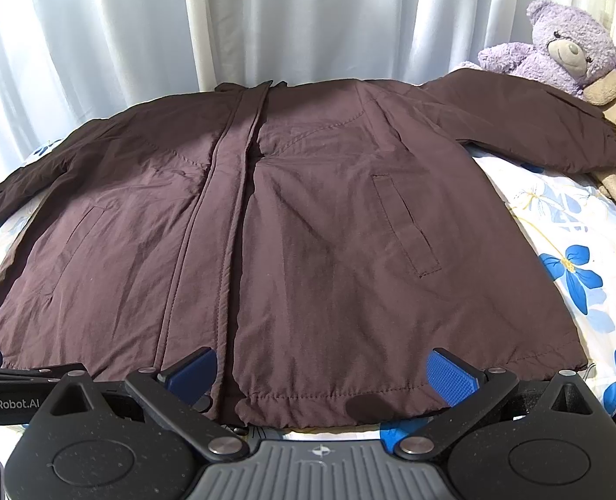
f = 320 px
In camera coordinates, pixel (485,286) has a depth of 0.27 m.
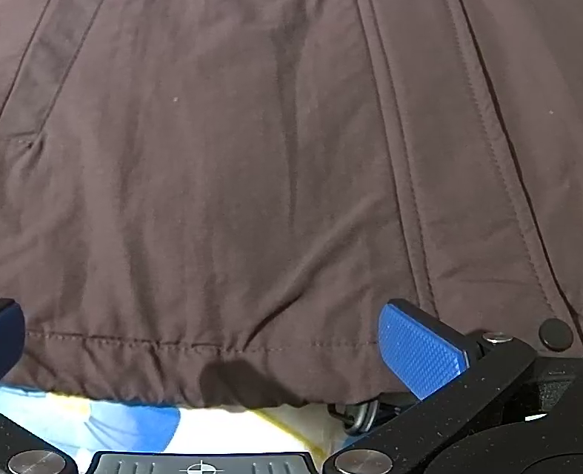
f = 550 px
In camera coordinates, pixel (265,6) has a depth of 0.32 m.
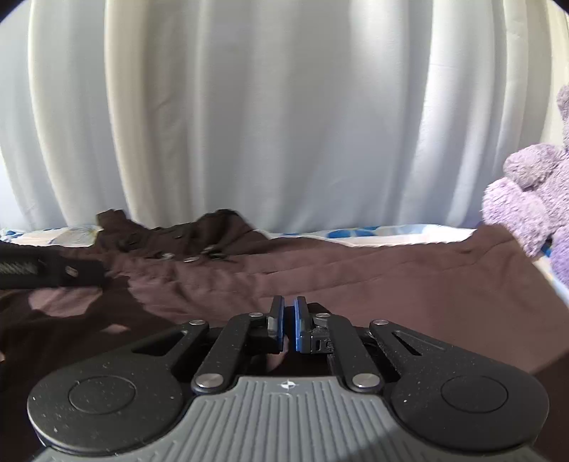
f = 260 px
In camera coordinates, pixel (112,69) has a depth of 0.24 m.
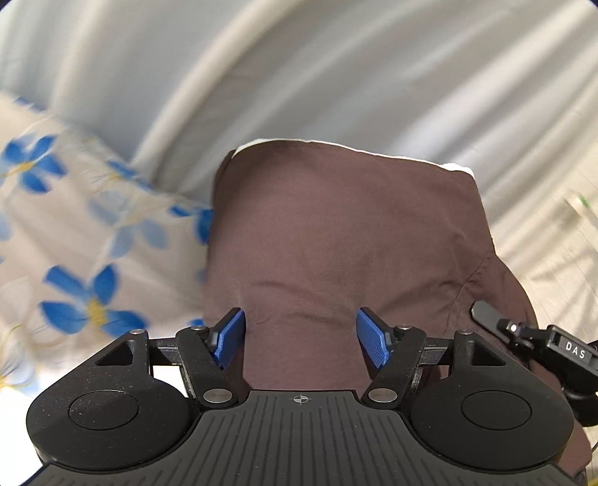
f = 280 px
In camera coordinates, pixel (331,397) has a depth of 0.06 m.
